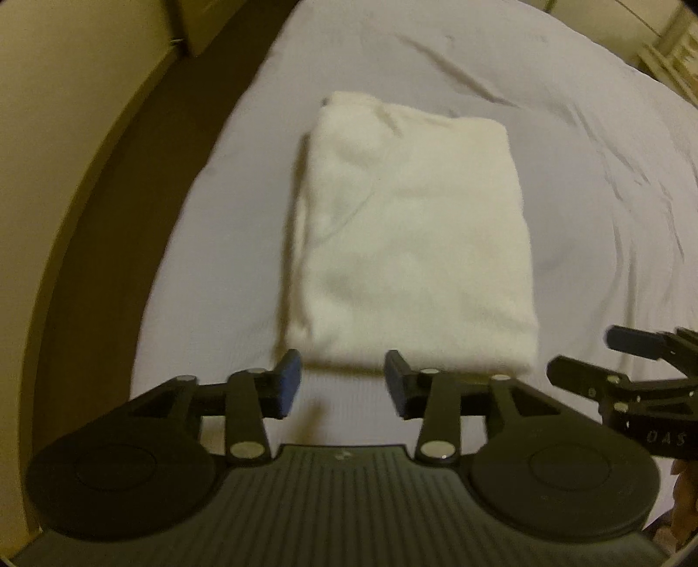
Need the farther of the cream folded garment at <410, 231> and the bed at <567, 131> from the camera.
bed

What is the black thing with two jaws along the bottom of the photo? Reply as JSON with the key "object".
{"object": "gripper"}

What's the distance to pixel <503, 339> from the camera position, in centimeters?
26.1

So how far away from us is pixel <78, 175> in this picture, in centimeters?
97.0

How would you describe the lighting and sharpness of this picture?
dim, with a soft, slightly blurry look

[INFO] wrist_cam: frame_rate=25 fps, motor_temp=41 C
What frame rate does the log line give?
The log line gives a frame rate of 25 fps.

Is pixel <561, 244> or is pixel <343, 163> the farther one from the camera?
pixel <561, 244>

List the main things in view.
folded cloth, pale sheet, black gripper, wall, dark floor

